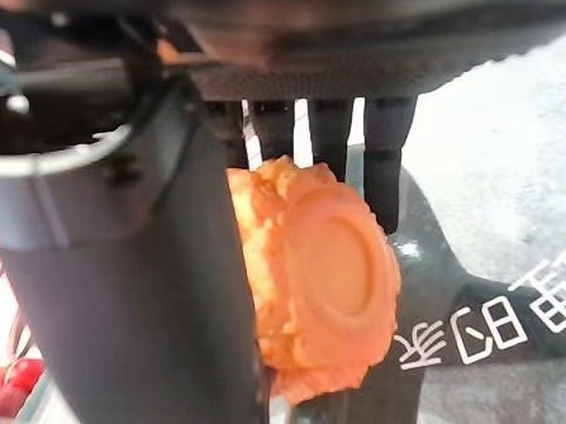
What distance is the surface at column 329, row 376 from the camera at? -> The depth is 10.0 cm.
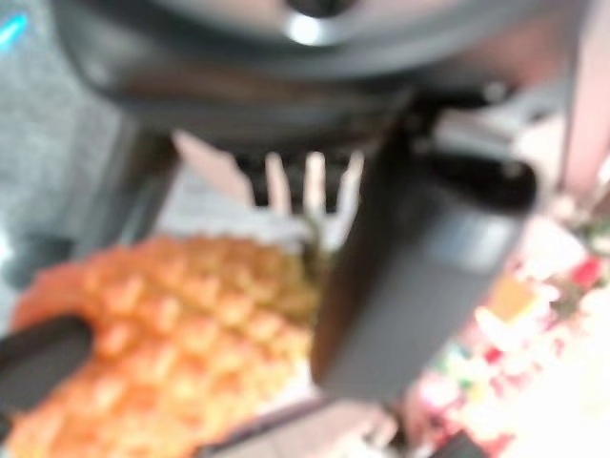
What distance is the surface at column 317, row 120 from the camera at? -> The depth is 6.1 cm.
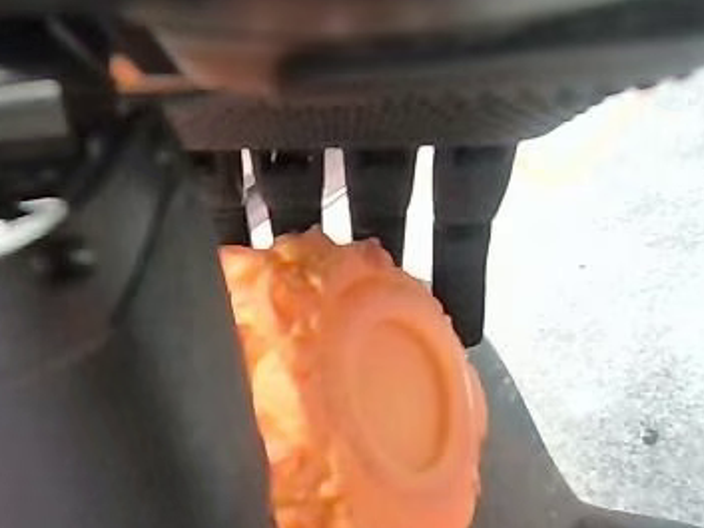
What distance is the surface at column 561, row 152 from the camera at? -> The depth is 29.4 cm.
